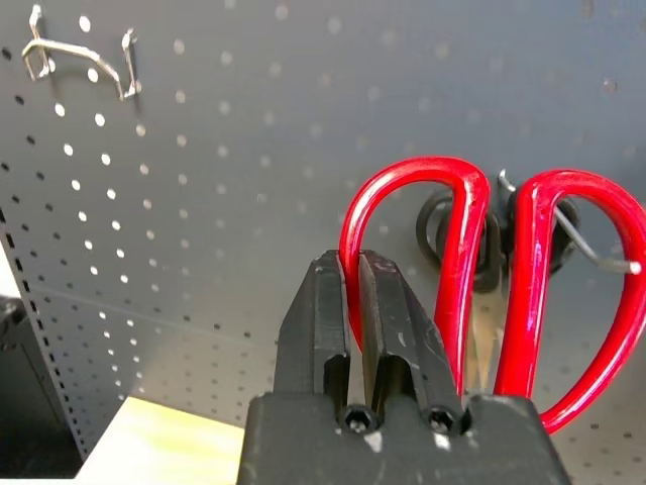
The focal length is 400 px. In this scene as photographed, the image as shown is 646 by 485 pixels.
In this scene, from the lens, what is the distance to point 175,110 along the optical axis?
0.21m

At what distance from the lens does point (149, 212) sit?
0.831 feet

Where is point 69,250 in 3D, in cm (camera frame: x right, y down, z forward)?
(-18.2, 0.4, 28.6)

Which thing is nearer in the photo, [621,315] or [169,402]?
[621,315]

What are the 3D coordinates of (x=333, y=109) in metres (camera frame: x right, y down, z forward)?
(0.006, -0.066, 0.196)

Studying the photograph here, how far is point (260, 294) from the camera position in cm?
27.5

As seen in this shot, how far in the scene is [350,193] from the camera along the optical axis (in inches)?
8.67

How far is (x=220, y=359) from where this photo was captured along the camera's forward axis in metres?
0.32

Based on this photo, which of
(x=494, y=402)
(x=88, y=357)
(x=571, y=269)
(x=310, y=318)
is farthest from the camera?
(x=88, y=357)

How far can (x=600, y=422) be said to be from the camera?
0.29 metres

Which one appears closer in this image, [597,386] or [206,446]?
[597,386]

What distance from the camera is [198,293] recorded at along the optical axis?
0.937 feet

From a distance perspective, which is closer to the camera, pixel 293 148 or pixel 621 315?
pixel 621 315

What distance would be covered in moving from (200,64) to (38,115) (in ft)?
0.36

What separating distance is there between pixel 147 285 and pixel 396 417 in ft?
0.88

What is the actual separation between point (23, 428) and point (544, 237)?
808 millimetres

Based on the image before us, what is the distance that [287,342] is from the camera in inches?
3.30

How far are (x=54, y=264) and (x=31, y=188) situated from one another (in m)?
0.07

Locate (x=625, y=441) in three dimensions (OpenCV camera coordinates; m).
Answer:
(0.226, 0.147, 0.294)

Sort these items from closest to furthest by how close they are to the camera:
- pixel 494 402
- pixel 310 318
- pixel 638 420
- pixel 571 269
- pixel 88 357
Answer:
pixel 494 402 → pixel 310 318 → pixel 571 269 → pixel 638 420 → pixel 88 357

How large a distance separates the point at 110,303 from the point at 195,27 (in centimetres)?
22.0

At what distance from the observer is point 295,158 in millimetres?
214

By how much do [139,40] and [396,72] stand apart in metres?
0.12
